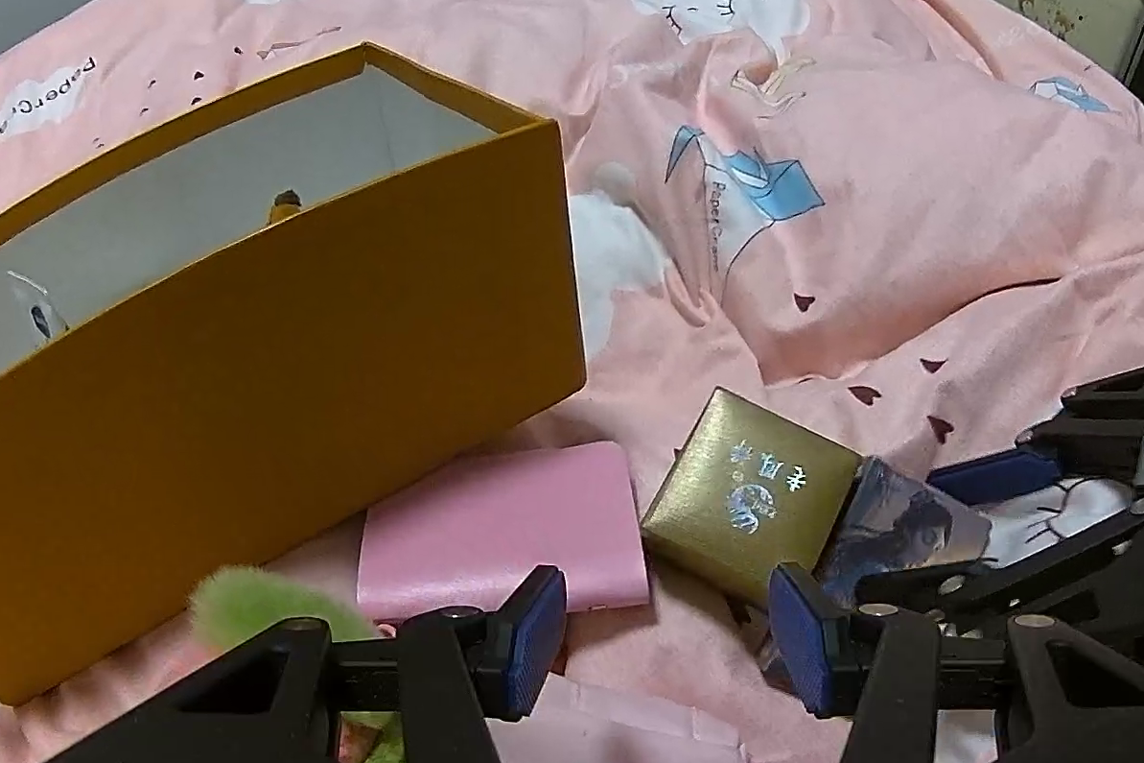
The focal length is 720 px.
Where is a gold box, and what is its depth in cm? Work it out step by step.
Location: (756, 490)
Edge pixels: (709, 581), (789, 421)
Span in the image = √((789 - 709)² + (581 - 421)²) = 179 px
Real span ≈ 6.2 cm
Depth = focal length · real span / span in the image = 720 · 6.2 / 179 = 24.9 cm
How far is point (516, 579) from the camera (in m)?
0.240
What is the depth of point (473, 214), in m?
0.221
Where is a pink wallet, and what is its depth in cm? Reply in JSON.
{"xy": [457, 538], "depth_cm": 24.9}
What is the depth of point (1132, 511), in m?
0.172
